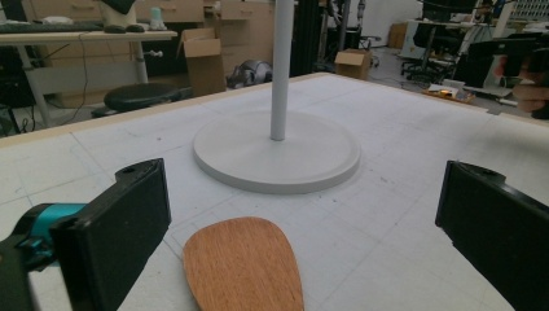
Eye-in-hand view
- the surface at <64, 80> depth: 165.7 cm.
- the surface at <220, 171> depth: 28.4 cm.
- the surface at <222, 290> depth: 17.1 cm.
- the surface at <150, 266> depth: 19.3 cm.
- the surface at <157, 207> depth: 8.7 cm.
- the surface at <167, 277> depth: 18.5 cm.
